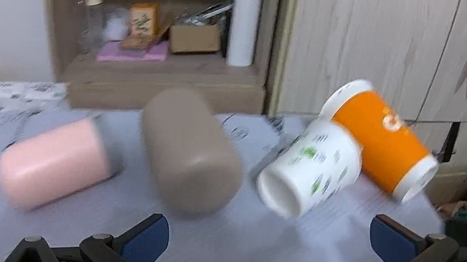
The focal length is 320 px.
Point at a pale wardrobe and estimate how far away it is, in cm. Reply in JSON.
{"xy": [410, 9], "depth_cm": 57.1}
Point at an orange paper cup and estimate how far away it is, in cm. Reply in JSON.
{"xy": [385, 140], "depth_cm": 31.5}
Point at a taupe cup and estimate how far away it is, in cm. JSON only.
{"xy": [190, 153], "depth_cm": 23.4}
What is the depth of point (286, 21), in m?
0.573
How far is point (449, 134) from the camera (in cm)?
83.3
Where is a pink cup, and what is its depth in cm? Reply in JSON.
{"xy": [55, 164], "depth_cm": 22.4}
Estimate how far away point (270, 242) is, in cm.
25.9
